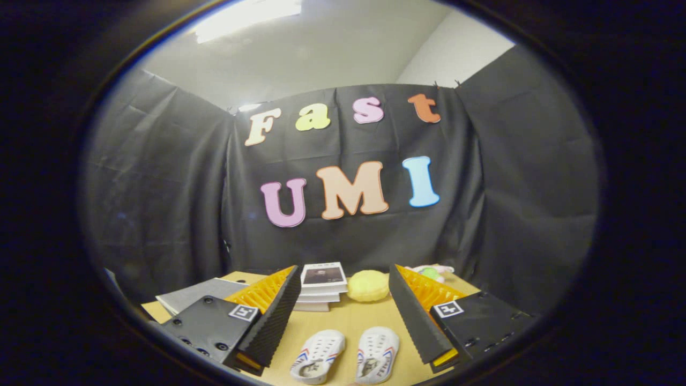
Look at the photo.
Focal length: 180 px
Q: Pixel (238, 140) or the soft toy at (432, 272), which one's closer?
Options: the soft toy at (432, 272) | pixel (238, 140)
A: the soft toy at (432, 272)
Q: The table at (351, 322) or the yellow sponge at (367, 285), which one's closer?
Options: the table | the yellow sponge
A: the table
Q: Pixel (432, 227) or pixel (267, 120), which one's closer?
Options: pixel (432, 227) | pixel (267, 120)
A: pixel (432, 227)
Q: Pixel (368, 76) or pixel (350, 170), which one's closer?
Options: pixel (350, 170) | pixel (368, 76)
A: pixel (350, 170)
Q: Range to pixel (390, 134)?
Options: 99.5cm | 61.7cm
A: 99.5cm
